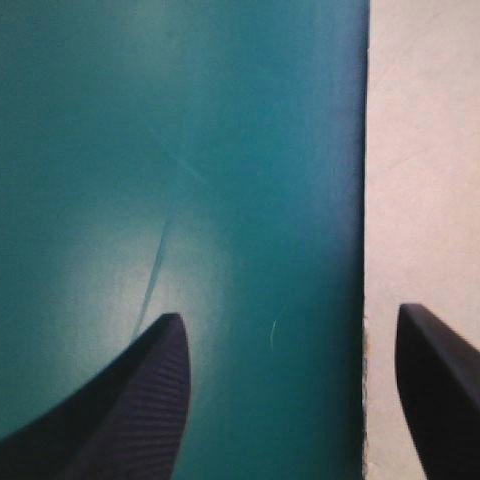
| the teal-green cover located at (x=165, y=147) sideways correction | left by 6.8 cm |
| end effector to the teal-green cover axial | 17.5 cm |
